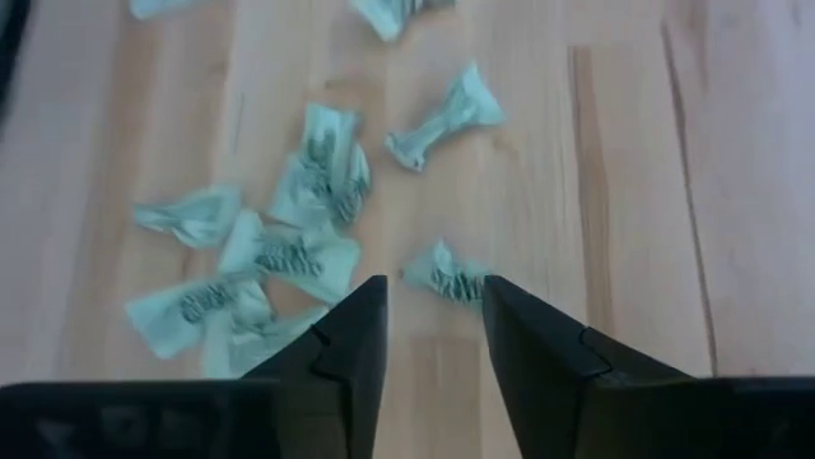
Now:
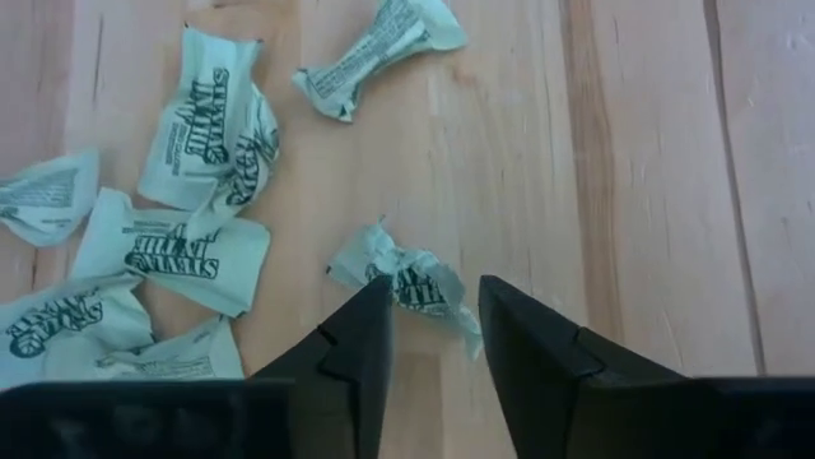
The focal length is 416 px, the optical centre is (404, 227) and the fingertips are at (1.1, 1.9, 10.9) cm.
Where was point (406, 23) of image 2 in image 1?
[464, 106]
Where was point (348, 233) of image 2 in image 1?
[418, 249]
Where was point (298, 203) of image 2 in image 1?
[381, 226]
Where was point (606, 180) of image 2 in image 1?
[602, 215]
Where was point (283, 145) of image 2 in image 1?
[372, 186]
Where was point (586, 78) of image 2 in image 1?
[589, 146]
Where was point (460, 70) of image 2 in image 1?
[499, 139]
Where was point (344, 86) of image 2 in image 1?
[419, 146]
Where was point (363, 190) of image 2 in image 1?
[429, 219]
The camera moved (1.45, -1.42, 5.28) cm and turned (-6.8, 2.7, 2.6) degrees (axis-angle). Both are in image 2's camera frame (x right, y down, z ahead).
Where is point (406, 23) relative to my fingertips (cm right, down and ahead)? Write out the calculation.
Match in image 1: (464, 106)
Lens distortion: small
Without the rotation = (464, 106) rotated by (6.8, -2.7, -2.6) degrees = (439, 49)
Parallax in x = 439 - 406 = 33 px
Pixels from centre = 439 - 404 = 35 px
Depth = (focal length * move right - pixels from centre * move ahead) / parallax = (416 * 1.45 - 35 * 5.28) / 33 = (603.2 - 184.8) / 33 = 418.4 / 33 = 12.7 cm
Right of the camera = (x - centre x) * depth / focal length = (406 - 404) * 12.7 / 416 = 0.1 cm
Down from the camera = (y - centre y) * depth / focal length = (23 - 227) * 12.7 / 416 = -6.2 cm
From the fingertips = (right, down, depth) - fingertips = (0.1, -6.2, 12.7) - (1.1, 1.9, 10.9) = (-1.0, -8.1, 1.8) cm
If I closed now, would that point be between the fingertips? no
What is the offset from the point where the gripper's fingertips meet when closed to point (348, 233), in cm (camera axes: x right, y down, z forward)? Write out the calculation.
Match in image 1: (418, 249)
Lens distortion: small
Without the rotation = (418, 249) rotated by (6.8, -2.7, -2.6) degrees = (398, 199)
Parallax in x = 398 - 348 = 50 px
Pixels from centre = 398 - 404 = -6 px
Depth = (focal length * move right - pixels from centre * move ahead) / parallax = (416 * 1.45 - (-6) * 5.28) / 50 = (603.2 - (-31.68)) / 50 = 634.88 / 50 = 12.7 cm
Right of the camera = (x - centre x) * depth / focal length = (348 - 404) * 12.7 / 416 = -1.7 cm
Down from the camera = (y - centre y) * depth / focal length = (233 - 227) * 12.7 / 416 = 0.2 cm
From the fingertips = (right, down, depth) - fingertips = (-1.7, 0.2, 12.7) - (1.1, 1.9, 10.9) = (-2.8, -1.7, 1.8) cm
If I closed now, would that point be between the fingertips? no
